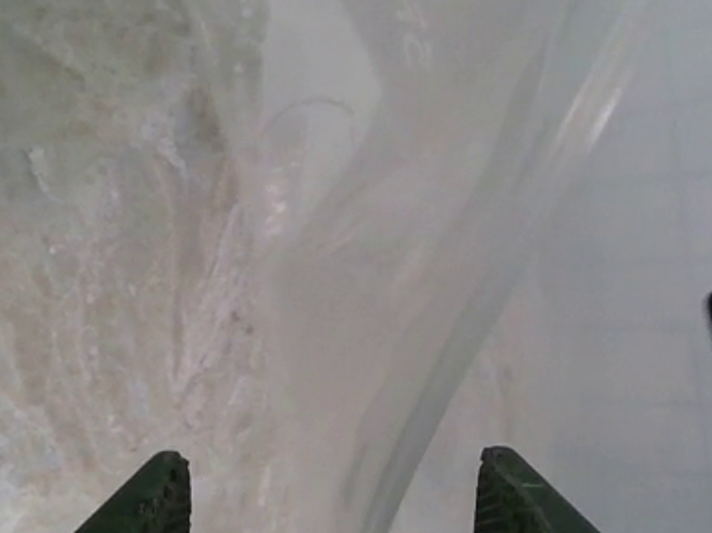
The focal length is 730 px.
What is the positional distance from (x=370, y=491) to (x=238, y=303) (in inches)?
6.71

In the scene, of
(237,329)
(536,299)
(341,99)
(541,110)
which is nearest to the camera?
(237,329)

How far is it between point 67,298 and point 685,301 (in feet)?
1.862

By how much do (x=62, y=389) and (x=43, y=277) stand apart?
0.052 m

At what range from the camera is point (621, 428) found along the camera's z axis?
72.8cm

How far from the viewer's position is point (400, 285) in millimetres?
534

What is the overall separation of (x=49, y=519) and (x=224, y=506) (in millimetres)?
102

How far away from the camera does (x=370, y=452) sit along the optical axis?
1.635 feet

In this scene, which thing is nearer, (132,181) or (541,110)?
(132,181)

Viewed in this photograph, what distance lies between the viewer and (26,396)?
1.046ft

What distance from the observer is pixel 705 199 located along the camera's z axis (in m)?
0.680

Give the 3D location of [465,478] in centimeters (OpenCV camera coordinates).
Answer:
(8.6, 16.7, 58.6)

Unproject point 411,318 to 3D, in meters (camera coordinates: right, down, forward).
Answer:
(0.041, 0.038, 0.544)

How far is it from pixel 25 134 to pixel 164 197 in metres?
0.079

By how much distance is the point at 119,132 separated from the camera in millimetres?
361

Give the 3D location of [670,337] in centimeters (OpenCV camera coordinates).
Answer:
(29.6, 6.6, 70.0)

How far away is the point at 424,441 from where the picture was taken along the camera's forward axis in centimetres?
54.7

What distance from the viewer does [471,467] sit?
0.592m

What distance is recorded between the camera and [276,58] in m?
0.451

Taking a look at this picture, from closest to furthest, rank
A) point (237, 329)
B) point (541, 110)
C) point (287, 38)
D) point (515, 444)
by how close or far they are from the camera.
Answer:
point (237, 329)
point (287, 38)
point (515, 444)
point (541, 110)

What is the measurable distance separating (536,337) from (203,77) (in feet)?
1.389

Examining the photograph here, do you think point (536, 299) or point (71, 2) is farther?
point (536, 299)

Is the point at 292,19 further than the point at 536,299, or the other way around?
the point at 536,299
